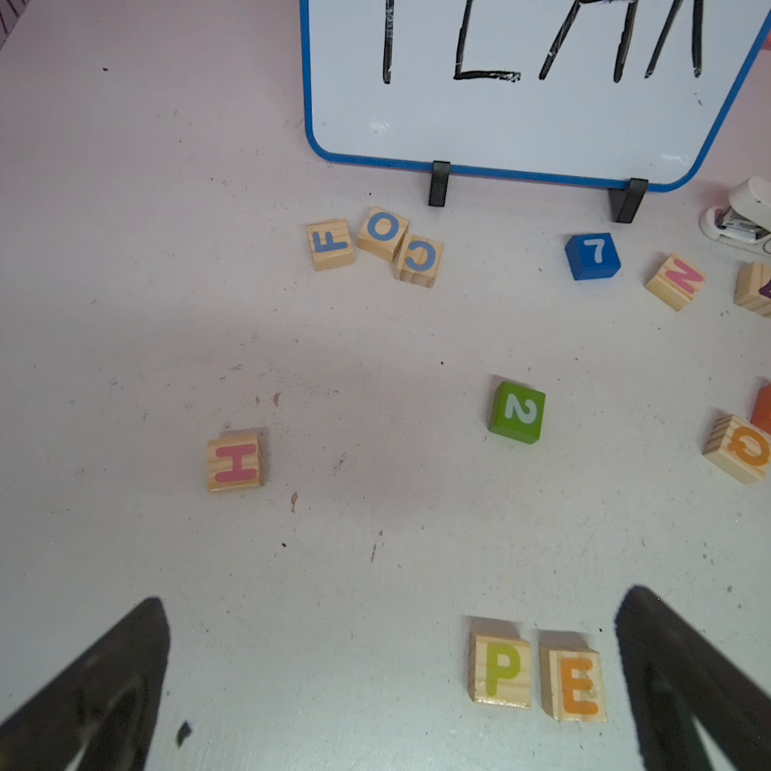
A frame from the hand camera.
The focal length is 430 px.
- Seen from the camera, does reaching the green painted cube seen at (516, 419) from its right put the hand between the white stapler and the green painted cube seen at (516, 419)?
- yes
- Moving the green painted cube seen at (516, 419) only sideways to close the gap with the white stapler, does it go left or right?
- right
